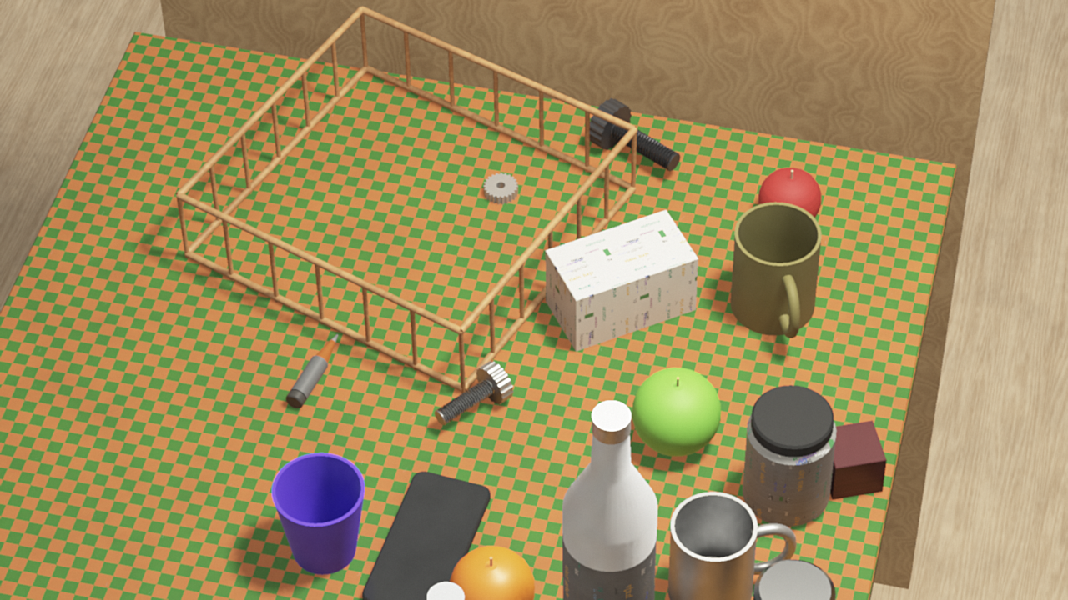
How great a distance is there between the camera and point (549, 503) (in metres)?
2.580

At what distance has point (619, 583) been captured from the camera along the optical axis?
7.740ft

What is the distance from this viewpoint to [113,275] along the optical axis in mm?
2765

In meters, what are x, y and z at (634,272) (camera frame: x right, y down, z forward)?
(0.091, -0.025, 2.663)

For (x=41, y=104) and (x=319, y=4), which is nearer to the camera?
(x=319, y=4)

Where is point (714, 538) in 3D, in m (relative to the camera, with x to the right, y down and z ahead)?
(0.155, 0.205, 2.516)

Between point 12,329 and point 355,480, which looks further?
point 12,329

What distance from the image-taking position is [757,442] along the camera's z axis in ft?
8.205

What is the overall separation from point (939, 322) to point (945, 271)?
0.273 ft

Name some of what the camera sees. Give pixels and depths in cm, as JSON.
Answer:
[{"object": "gear", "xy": [501, 188], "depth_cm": 282.1}, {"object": "bottle", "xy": [609, 518], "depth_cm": 230.9}]

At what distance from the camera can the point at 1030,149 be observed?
13.203 feet

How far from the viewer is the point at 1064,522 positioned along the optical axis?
3600 millimetres

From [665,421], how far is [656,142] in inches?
14.58

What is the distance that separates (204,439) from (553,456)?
0.314 metres

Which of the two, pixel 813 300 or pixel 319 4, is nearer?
pixel 813 300

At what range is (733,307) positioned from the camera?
2718 mm

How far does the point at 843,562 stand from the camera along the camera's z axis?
8.318 feet

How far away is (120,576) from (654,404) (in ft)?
1.597
